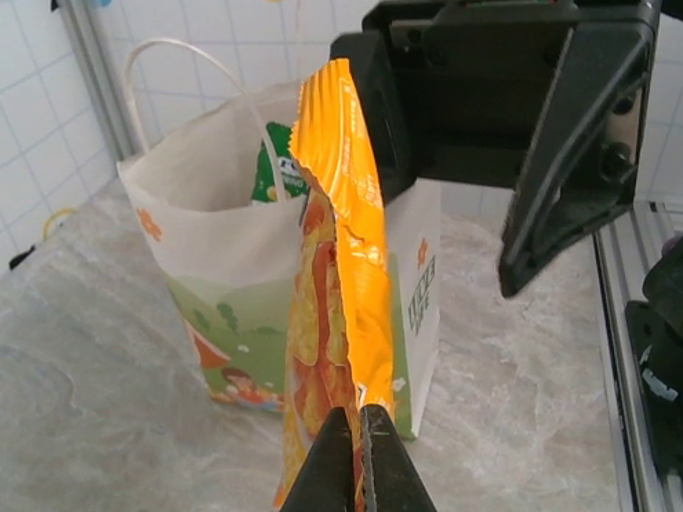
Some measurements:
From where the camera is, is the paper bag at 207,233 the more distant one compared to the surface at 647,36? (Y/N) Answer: Y.
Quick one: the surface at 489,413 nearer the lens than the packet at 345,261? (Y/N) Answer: N.
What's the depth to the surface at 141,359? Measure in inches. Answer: About 22.2 inches.
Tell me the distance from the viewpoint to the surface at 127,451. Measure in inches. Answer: About 18.9 inches.
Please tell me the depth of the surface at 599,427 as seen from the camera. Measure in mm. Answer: About 472 millimeters.
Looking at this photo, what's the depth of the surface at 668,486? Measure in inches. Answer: About 16.8 inches.
